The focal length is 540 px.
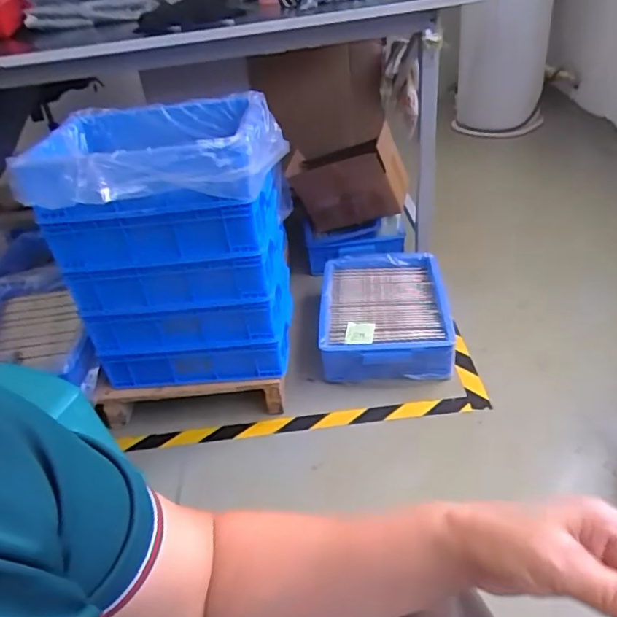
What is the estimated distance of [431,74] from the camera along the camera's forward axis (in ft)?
4.871

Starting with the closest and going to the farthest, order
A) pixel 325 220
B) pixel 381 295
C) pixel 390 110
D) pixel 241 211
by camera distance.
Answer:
pixel 241 211 < pixel 381 295 < pixel 325 220 < pixel 390 110

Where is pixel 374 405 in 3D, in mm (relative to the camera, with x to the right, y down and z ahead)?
(155, 227, 1267)

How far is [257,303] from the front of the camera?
1089mm

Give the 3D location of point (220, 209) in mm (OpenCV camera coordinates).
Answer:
(-157, -177, 967)

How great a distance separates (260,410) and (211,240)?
0.455 m

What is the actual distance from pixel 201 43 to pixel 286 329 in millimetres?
689

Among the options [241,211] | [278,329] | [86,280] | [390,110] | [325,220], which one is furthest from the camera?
[390,110]

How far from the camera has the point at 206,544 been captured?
0.377m

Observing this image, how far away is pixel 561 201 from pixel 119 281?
1919 millimetres

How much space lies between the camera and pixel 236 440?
3.971 ft

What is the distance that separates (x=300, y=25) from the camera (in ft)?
4.051

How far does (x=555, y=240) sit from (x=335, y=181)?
1035 millimetres

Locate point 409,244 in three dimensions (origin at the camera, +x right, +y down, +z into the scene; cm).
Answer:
(33.4, -21.1, 178.6)

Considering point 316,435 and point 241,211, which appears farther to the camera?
point 316,435

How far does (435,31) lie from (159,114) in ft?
2.405

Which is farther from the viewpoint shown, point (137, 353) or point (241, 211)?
point (137, 353)

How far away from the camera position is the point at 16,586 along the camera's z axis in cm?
22.6

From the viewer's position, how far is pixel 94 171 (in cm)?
91.1

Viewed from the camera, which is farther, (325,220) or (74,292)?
(325,220)

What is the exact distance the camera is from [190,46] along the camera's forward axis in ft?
4.053

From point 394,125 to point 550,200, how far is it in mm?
792

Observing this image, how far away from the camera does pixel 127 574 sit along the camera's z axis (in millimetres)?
310
